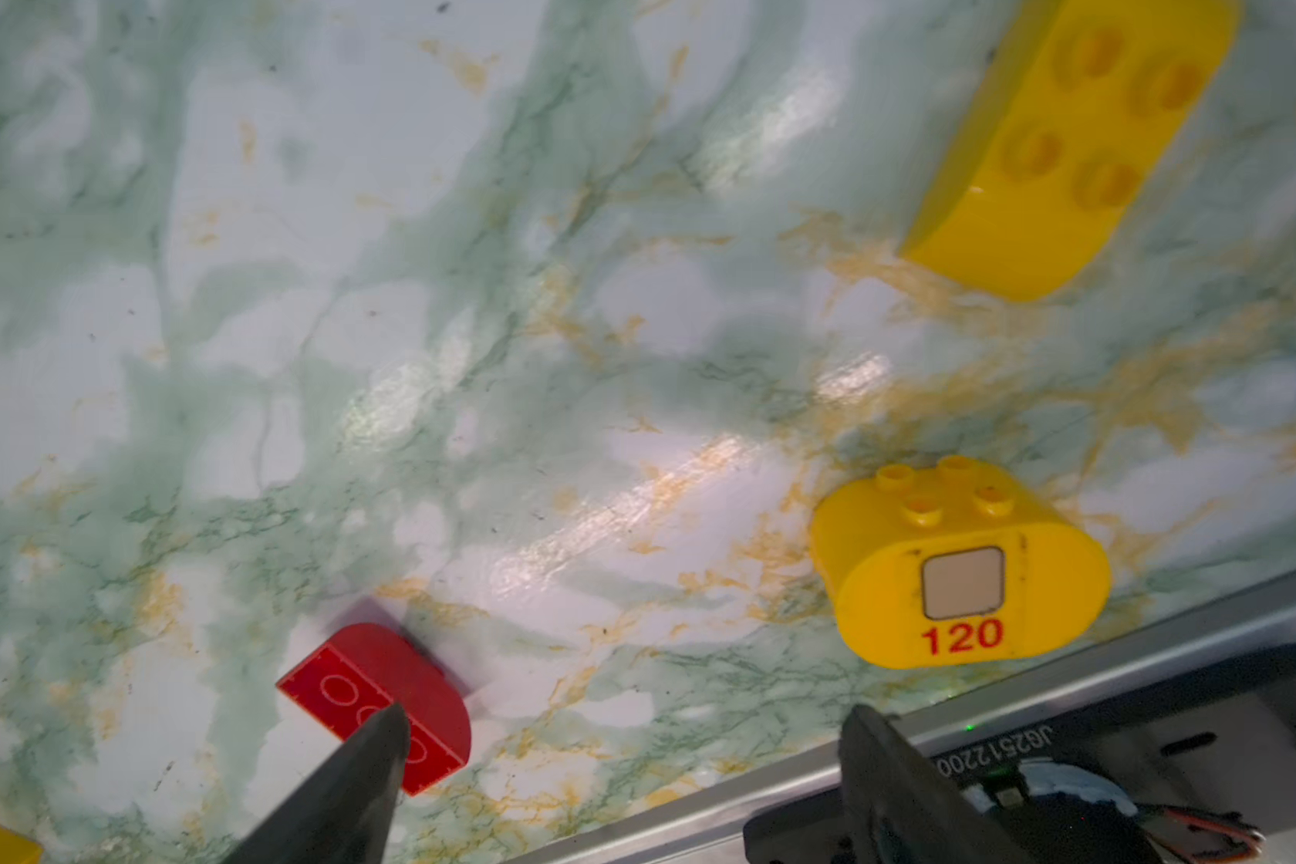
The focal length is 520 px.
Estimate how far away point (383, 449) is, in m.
0.163
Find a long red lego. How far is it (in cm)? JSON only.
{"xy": [374, 688], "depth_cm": 17.4}
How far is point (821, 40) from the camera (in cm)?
11.4
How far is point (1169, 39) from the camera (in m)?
0.094
